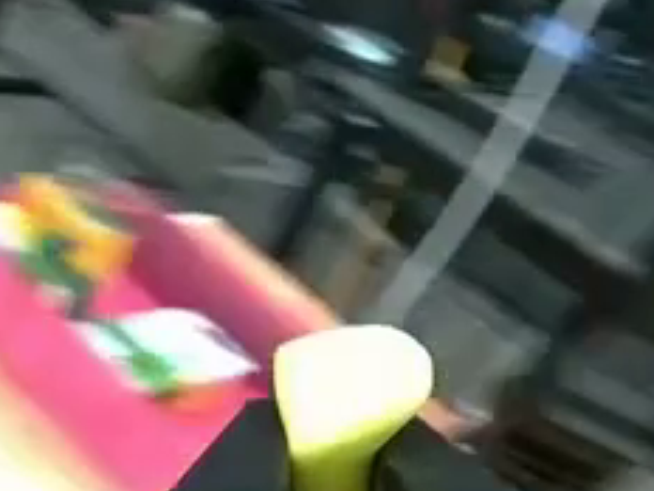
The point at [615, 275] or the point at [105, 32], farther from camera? The point at [105, 32]
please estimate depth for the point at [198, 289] Approximately 68.4 centimetres
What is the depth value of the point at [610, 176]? Approximately 111.7 centimetres
